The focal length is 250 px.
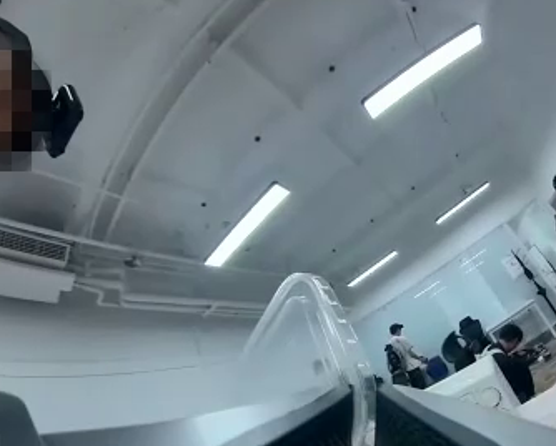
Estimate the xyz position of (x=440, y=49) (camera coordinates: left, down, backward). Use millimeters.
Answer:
(-1128, -1433, -1541)

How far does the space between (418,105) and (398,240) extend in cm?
322.0

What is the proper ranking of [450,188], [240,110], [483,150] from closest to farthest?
[240,110], [483,150], [450,188]

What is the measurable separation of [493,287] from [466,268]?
2.170 ft

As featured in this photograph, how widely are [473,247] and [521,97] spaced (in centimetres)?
296.6

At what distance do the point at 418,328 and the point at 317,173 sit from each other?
376.3 cm

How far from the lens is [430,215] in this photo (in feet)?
16.136

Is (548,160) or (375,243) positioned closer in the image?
(548,160)

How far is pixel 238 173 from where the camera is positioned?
315.7 centimetres

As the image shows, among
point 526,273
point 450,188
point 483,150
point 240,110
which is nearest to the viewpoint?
point 240,110

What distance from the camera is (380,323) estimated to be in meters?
4.984

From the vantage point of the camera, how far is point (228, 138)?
278.1 cm

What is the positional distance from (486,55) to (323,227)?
373.3 centimetres

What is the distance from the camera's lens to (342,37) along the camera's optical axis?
219.6 centimetres

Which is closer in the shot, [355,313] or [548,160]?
[548,160]

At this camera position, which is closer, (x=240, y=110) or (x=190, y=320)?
(x=240, y=110)

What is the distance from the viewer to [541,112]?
93.56 inches

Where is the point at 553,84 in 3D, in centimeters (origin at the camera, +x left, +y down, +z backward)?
(-329.9, -207.9, -186.7)

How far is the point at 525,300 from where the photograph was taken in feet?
9.642

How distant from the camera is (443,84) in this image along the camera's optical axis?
2751 millimetres

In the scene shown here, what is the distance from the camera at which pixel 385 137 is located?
10.790 ft

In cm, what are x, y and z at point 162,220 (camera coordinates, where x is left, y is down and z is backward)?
(145.5, -5.4, -328.7)

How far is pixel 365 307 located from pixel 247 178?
4.065 meters
